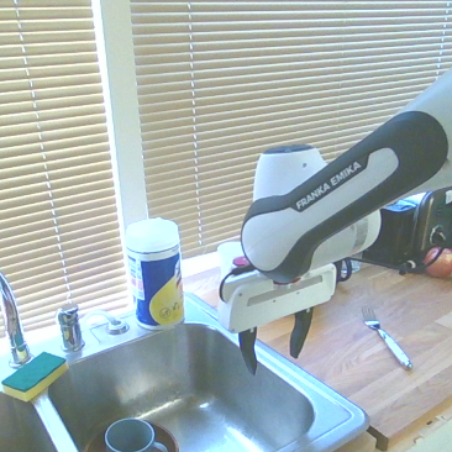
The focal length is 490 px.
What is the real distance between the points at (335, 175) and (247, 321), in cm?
30.1
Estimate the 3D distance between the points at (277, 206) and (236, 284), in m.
0.183
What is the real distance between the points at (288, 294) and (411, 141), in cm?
35.5
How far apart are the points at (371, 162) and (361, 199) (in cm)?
3.5
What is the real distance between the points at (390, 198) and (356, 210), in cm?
3.3
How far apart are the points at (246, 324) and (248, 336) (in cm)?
3.2
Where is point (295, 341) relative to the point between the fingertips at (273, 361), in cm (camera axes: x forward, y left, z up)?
0.3, -3.7, 3.1
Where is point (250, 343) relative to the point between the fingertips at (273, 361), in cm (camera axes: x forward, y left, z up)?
-5.6, 4.6, 3.8
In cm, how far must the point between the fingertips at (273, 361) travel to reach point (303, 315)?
9.1
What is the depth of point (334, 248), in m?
0.558
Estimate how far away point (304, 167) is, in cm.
61.7
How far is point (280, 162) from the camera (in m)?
0.625
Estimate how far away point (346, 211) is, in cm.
46.8
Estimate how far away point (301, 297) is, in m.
0.745
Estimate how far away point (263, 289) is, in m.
0.703
